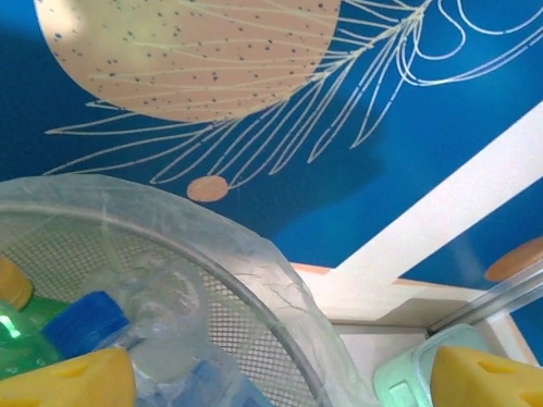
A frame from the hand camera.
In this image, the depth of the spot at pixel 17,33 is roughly 23.2 cm.
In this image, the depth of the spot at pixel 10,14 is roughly 22.4 cm.
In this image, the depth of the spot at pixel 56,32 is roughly 23.6 cm.
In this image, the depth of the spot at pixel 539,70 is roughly 34.7 cm.
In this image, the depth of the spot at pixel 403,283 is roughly 63.9 cm.
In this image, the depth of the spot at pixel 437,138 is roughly 38.7 cm.
